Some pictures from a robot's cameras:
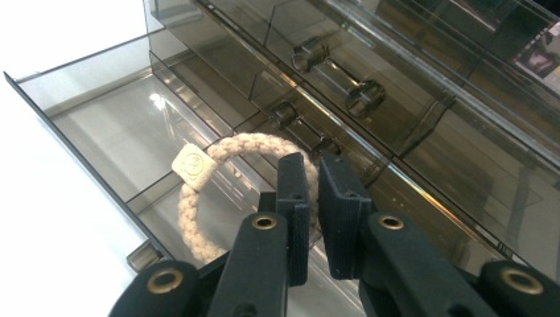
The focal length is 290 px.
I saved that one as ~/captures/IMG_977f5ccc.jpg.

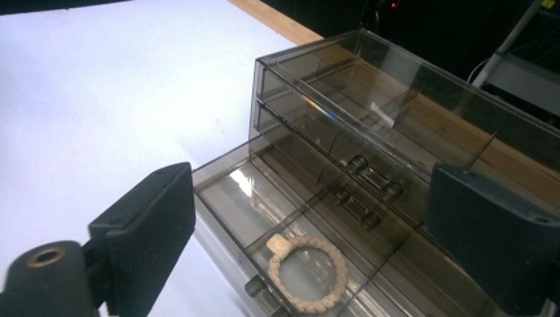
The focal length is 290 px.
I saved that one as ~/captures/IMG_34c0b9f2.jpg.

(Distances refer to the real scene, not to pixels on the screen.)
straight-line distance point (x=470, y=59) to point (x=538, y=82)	292 mm
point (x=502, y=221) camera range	67 mm
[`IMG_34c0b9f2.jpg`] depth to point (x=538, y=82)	1253 mm
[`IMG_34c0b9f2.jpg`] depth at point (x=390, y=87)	274 mm
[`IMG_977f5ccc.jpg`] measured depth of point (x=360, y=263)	74 mm
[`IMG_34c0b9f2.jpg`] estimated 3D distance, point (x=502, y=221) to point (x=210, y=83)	341 mm
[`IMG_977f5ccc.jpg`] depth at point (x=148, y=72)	181 mm
